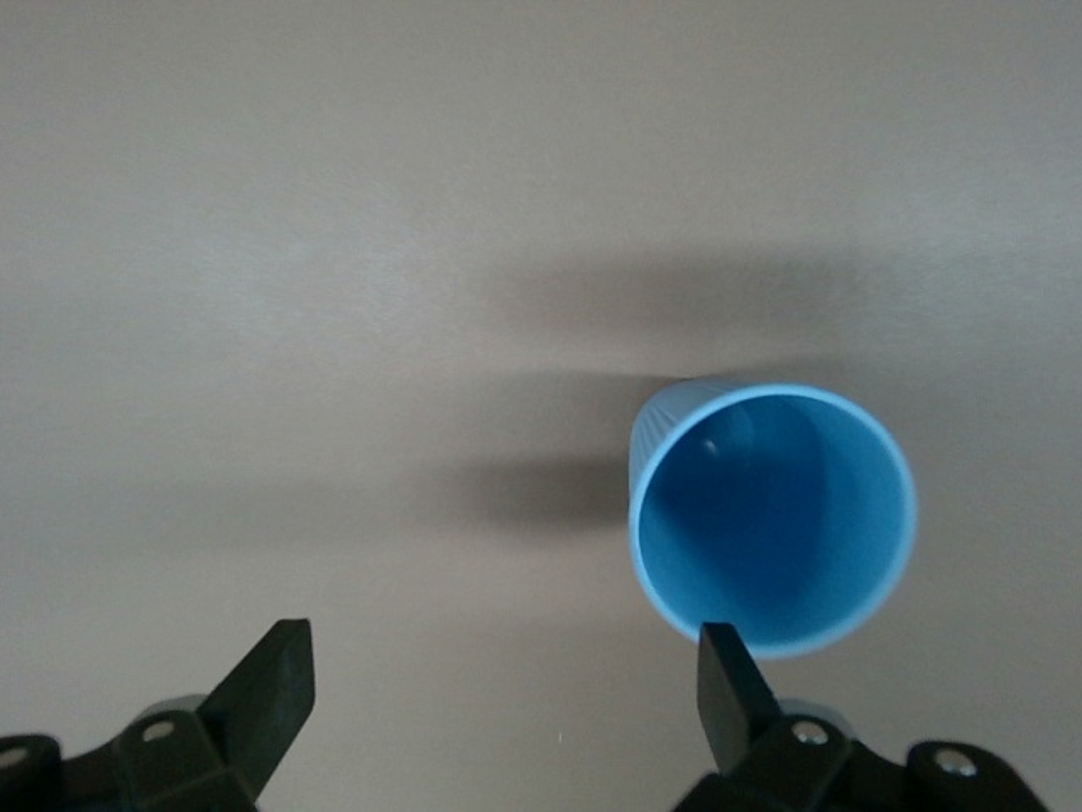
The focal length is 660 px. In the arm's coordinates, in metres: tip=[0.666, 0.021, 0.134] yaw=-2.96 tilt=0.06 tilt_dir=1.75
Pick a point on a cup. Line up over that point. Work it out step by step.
Cup: at (771, 516)
Spot straight below the gripper: (523, 508)
Error right in the image ≈ 0.100 m
Error up in the image ≈ 0.004 m
Image right, in the arm's axes = (cos(yaw), sin(yaw)) = (cos(-2.96), sin(-2.96)) = (-0.984, -0.181)
Image up, in the arm's axes = (-sin(yaw), cos(yaw)) = (0.181, -0.984)
Move = error right × image right + error up × image up = 0.100 × (-0.984, -0.181) + 0.004 × (0.181, -0.984) = (-0.098, -0.022) m
New position = tip + move = (0.666, 0.021) + (-0.098, -0.022) = (0.568, -0.001) m
Length of the move = √((-0.098)² + (-0.022)²) = 0.100 m
Lined up to begin with (within 0.02 m)? 0.100 ≥ 0.02, so no
